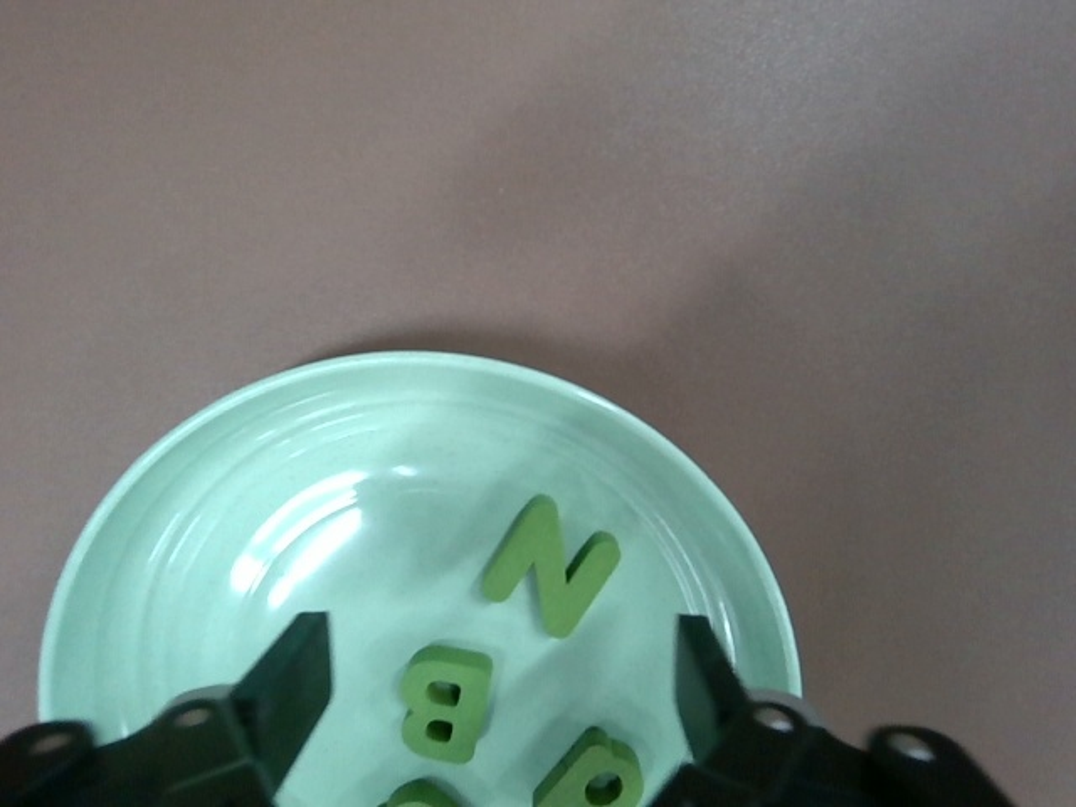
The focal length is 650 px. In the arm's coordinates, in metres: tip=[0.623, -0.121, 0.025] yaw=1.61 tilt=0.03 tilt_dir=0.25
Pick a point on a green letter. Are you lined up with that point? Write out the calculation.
Green letter: at (532, 542)
Going straight down, the gripper lands at: (507, 613)
Offset right in the image ≈ 0.007 m
Offset up in the image ≈ 0.023 m
Image right, in the arm's axes = (cos(yaw), sin(yaw)) = (cos(1.61), sin(1.61)) = (-0.039, 0.999)
Image up, in the arm's axes = (-sin(yaw), cos(yaw)) = (-0.999, -0.039)
Move = offset right * image right + offset up * image up = 0.007 * (-0.039, 0.999) + 0.023 * (-0.999, -0.039) = (-0.023, 0.006) m
Goal = tip + move = (0.623, -0.121) + (-0.023, 0.006) = (0.600, -0.115) m
Distance to move = sqrt((-0.023)^2 + 0.006^2) = 0.024 m
Lined up (within 0.02 m)? 0.024 >= 0.02, so no
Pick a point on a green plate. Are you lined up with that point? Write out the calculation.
Green plate: at (353, 488)
Going straight down, the gripper lands at: (507, 613)
Offset right in the image ≈ -0.043 m
Offset up in the image ≈ 0.039 m
Image right, in the arm's axes = (cos(yaw), sin(yaw)) = (cos(1.61), sin(1.61)) = (-0.039, 0.999)
Image up, in the arm's axes = (-sin(yaw), cos(yaw)) = (-0.999, -0.039)
Move = offset right * image right + offset up * image up = -0.043 * (-0.039, 0.999) + 0.039 * (-0.999, -0.039) = (-0.037, -0.044) m
Goal = tip + move = (0.623, -0.121) + (-0.037, -0.044) = (0.586, -0.165) m
Distance to move = sqrt((-0.037)^2 + (-0.044)^2) = 0.057 m
Lined up (within 0.02 m)? 0.057 >= 0.02, so no
